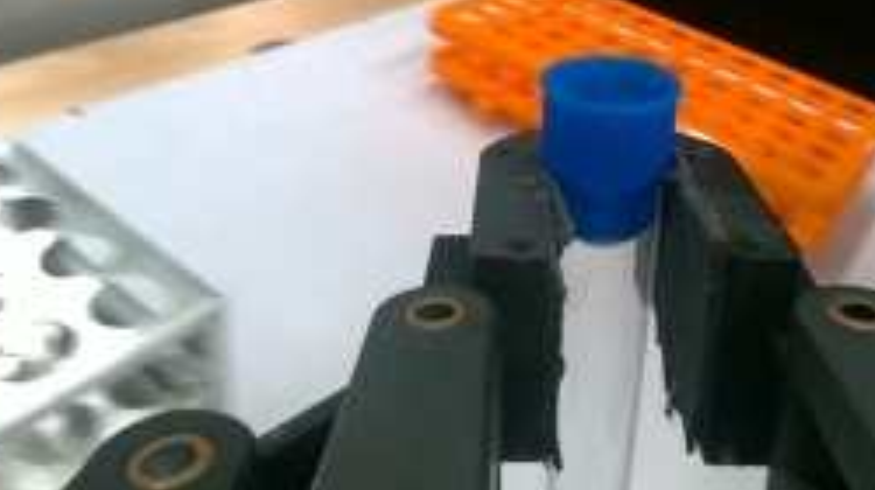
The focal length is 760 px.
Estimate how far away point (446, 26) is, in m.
0.424
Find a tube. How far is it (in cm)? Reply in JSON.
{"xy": [610, 110], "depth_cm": 9.2}
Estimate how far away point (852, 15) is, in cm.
106.5
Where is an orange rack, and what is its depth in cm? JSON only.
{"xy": [803, 131], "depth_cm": 38.0}
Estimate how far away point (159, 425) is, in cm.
6.2
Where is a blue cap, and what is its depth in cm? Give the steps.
Location: (607, 173)
Edges: (612, 57), (612, 239)
Apparent size = 239 - 57 = 182 px
Real size ≈ 2.5 cm
Depth = focal length × real size / apparent size = 760 × 2.5 / 182 = 10.4 cm
